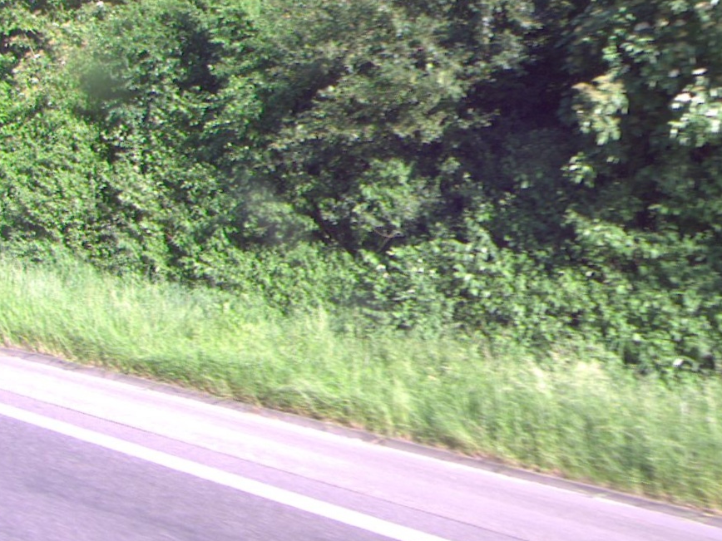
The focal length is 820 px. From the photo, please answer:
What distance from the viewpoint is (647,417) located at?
323 inches

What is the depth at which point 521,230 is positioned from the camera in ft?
42.3

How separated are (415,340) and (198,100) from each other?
26.7 ft

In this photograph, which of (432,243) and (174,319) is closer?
(432,243)

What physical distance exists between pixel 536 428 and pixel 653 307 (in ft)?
11.9

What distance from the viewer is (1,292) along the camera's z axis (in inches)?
626

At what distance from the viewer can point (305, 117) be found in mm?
14467

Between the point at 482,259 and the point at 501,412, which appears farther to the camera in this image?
the point at 482,259

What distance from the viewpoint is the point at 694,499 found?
24.0ft

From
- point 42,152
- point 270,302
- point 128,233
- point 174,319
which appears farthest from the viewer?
point 42,152

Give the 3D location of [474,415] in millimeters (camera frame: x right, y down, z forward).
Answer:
(1309, 1598, 9251)

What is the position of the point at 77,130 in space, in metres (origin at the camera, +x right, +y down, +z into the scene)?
(-6.55, -3.11, 20.34)

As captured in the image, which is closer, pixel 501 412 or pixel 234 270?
pixel 501 412

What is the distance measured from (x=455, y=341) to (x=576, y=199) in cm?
292

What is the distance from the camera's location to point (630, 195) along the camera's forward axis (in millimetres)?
11617

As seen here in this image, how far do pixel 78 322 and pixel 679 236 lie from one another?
9340 mm

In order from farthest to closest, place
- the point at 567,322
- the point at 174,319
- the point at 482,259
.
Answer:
the point at 174,319, the point at 482,259, the point at 567,322

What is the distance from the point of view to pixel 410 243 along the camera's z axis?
14.4m

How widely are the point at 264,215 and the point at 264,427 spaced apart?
6.89m

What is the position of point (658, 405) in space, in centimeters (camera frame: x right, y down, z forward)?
(324, 142, 858)

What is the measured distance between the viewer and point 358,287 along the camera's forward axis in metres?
14.6

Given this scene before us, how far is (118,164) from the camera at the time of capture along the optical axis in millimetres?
19639

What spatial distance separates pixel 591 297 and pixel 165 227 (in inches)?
401
